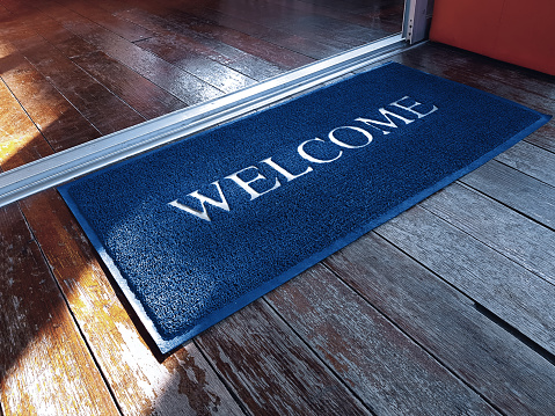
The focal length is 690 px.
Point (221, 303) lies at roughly 1.3 m from the camera.
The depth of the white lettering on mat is 1.6 m.
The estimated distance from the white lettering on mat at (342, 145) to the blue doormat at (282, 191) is 0.2 m.
